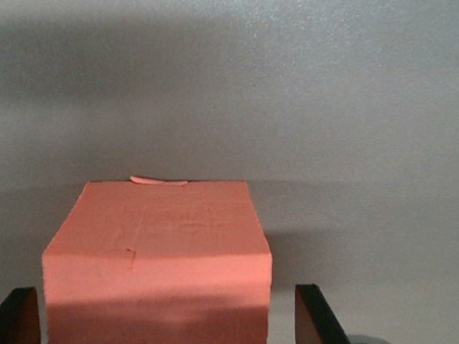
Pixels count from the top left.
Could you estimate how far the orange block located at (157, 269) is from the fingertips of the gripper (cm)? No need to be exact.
Approx. 5 centimetres

